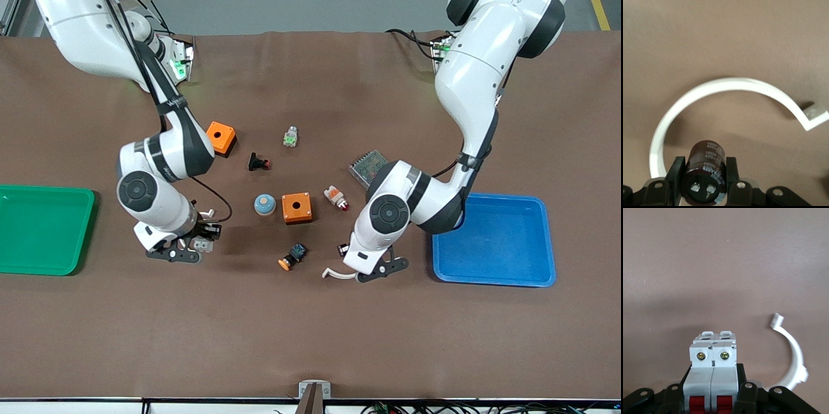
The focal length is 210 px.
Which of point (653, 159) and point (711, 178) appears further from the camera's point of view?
point (653, 159)

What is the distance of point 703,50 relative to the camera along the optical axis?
0.195 metres

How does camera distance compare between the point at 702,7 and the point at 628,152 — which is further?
the point at 628,152

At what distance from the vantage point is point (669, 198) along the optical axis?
11.7 cm

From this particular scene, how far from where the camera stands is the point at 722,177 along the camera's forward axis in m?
0.136

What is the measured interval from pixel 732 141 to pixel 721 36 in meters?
0.105

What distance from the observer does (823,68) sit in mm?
205

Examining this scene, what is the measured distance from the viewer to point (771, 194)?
11.1cm

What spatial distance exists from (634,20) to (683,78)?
68 millimetres

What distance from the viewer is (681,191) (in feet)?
0.451

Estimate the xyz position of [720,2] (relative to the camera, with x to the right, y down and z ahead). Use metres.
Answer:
(-0.005, -0.090, 0.186)

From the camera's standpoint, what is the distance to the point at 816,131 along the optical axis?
22.1cm

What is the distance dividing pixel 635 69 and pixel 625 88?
22mm

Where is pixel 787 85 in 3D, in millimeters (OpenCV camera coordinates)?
(60, -17, 207)

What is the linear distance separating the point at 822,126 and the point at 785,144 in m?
0.042

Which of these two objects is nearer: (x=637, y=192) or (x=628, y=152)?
(x=637, y=192)

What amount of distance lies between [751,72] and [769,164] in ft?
0.329

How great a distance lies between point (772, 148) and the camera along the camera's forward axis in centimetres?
22.3

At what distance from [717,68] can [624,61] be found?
8.8 cm

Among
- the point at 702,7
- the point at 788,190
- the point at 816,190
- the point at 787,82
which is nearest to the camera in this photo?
the point at 788,190

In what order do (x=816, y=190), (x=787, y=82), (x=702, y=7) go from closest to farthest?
(x=702, y=7) < (x=787, y=82) < (x=816, y=190)

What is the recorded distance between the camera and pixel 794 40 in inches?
7.76

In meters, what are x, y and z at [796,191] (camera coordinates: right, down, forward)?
(0.078, 0.098, 0.237)
